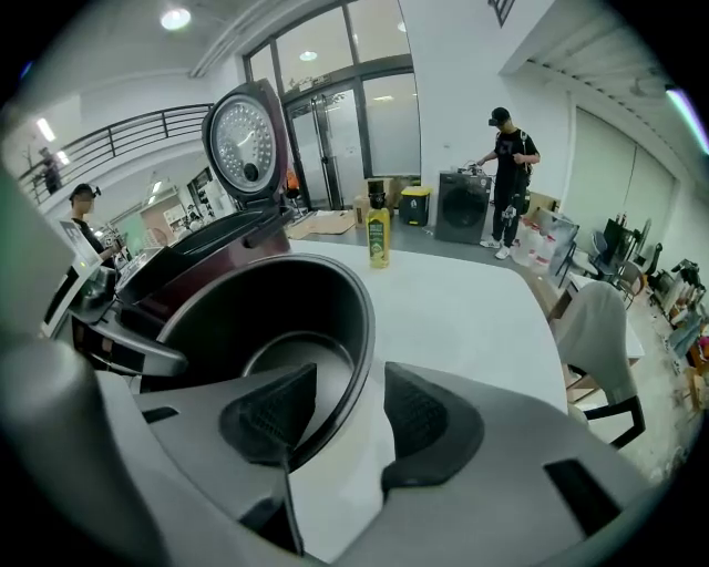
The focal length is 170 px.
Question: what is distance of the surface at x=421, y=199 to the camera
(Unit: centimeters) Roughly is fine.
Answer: approximately 216 centimetres

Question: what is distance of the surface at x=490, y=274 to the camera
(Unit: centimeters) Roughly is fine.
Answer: approximately 34 centimetres

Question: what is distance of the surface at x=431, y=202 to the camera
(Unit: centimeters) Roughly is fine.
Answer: approximately 223 centimetres

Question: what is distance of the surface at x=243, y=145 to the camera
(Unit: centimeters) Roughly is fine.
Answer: approximately 28 centimetres

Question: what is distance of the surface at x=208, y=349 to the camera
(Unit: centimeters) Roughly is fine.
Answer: approximately 15 centimetres

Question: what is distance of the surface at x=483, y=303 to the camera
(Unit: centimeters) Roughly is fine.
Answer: approximately 28 centimetres

